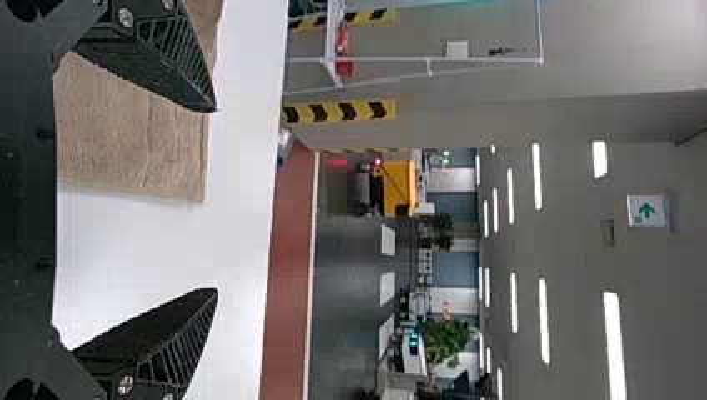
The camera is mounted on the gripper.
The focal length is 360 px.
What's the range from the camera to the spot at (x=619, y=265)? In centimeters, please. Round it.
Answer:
335 cm
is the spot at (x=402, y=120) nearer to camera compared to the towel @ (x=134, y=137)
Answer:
No
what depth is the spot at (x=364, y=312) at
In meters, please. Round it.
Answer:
5.26 m
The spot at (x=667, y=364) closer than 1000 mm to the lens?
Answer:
No
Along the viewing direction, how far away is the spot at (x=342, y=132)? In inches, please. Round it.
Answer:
101 in
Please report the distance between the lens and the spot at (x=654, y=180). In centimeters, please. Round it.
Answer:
281 cm
